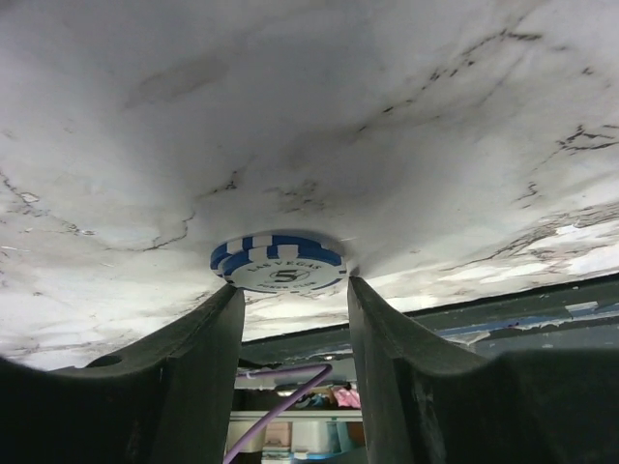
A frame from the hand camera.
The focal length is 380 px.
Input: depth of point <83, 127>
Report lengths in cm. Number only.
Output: 6.5
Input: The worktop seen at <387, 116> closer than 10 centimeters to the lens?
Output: Yes.
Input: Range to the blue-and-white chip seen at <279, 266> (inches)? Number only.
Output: 4.5
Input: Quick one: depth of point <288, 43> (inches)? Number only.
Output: 2.0
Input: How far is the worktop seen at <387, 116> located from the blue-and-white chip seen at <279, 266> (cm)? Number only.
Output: 6.2
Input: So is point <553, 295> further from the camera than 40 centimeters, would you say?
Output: No.
